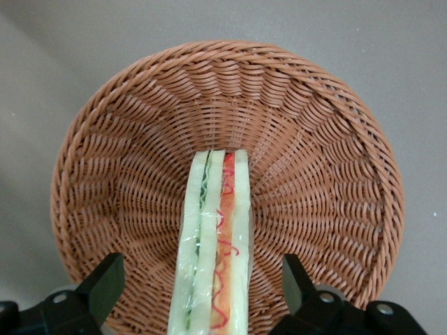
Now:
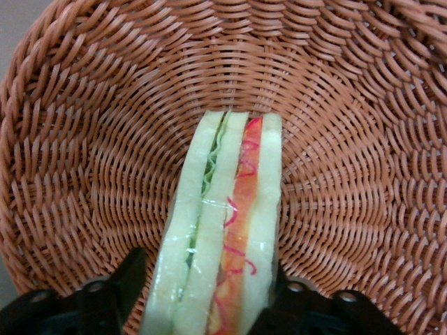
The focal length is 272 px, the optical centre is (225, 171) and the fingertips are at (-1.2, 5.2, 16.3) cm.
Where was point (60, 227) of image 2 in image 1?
[100, 243]
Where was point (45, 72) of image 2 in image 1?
[87, 139]
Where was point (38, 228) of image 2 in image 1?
[86, 245]
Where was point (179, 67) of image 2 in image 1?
[174, 122]
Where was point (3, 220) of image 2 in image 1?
[65, 241]
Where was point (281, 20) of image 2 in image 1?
[240, 87]
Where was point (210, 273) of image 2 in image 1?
[211, 256]
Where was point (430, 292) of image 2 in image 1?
[362, 258]
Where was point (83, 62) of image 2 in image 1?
[110, 129]
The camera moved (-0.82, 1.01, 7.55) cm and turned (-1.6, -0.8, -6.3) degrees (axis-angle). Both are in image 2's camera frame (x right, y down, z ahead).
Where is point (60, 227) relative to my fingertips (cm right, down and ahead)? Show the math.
Match in image 1: (100, 243)
Lens distortion: small
Corrected for the turn = (100, 243) rotated by (1.6, 0.8, 6.3) degrees = (99, 221)
Shift in x = 99 − 60 = 39 px
Pixels from centre = 99 − 225 = -126 px
Depth = (focal length × move right − pixels from centre × move ahead) / shift = (272 × (-0.82) − (-126) × 7.55) / 39 = (-223.04 − (-951.3)) / 39 = 728.26 / 39 = 18.7 cm
Right of the camera ≈ -11.5 cm
Down from the camera ≈ 3.9 cm
Offset = (right, down, depth) − fingertips = (-11.5, 3.9, 18.7) − (-1.2, 5.2, 16.3) = (-10.3, -1.3, 2.4) cm
Between the fingers? no
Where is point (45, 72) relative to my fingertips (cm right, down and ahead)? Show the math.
Match in image 1: (87, 139)
Lens distortion: small
Corrected for the turn = (87, 139) rotated by (1.6, 0.8, 6.3) degrees = (96, 117)
Shift in x = 96 − 45 = 51 px
Pixels from centre = 96 − 225 = -129 px
Depth = (focal length × move right − pixels from centre × move ahead) / shift = (272 × (-0.82) − (-129) × 7.55) / 51 = (-223.04 − (-973.95)) / 51 = 750.91 / 51 = 14.7 cm
Right of the camera = (x − centre x) × depth / focal length = (45 − 225) × 14.7 / 272 = -9.7 cm
Down from the camera = (y − centre y) × depth / focal length = (72 − 171) × 14.7 / 272 = -5.4 cm
Offset = (right, down, depth) − fingertips = (-9.7, -5.4, 14.7) − (-1.2, 5.2, 16.3) = (-8.5, -10.6, -1.6) cm
Between the fingers? no
